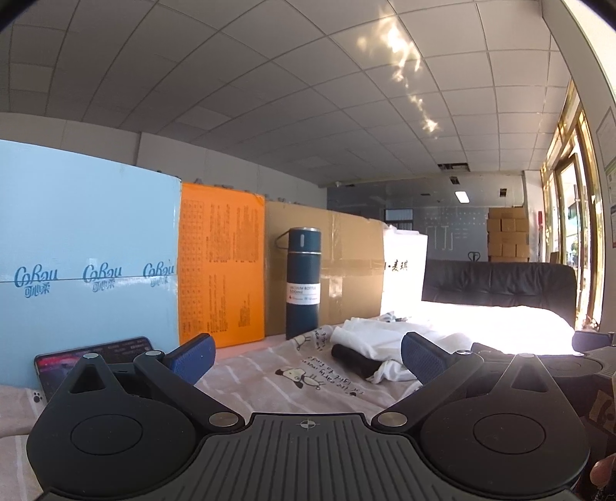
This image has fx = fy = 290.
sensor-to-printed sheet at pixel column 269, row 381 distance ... 1.0 ft
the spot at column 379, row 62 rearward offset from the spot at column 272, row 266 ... 4.8 ft
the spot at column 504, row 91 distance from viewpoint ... 6.5 ft
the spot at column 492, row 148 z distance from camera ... 11.0 ft
